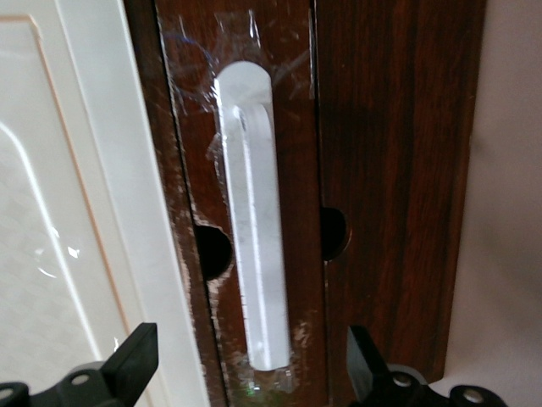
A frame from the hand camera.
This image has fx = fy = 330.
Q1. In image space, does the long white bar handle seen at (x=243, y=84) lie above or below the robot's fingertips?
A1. Above.

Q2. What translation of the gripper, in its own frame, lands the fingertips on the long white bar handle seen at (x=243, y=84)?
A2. Left: 0.4 centimeters, then up: 11.5 centimeters, then forward: 3.1 centimeters.

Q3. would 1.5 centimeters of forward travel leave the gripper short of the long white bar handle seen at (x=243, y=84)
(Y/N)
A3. Y.

